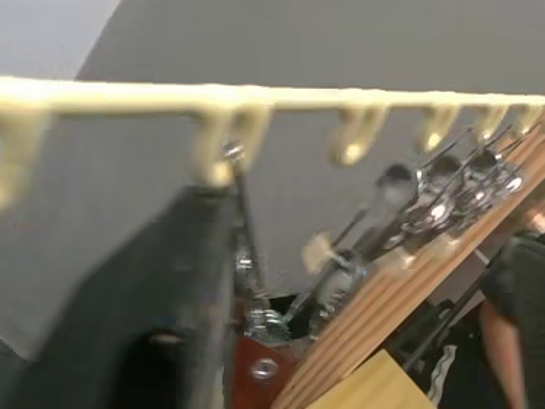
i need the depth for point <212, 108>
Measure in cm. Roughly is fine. 9 cm
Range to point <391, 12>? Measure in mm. 680 mm
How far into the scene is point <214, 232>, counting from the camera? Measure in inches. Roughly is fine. 3 in
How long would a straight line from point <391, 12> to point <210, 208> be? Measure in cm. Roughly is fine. 66 cm
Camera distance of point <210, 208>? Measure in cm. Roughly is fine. 9 cm
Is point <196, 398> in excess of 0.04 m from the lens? yep
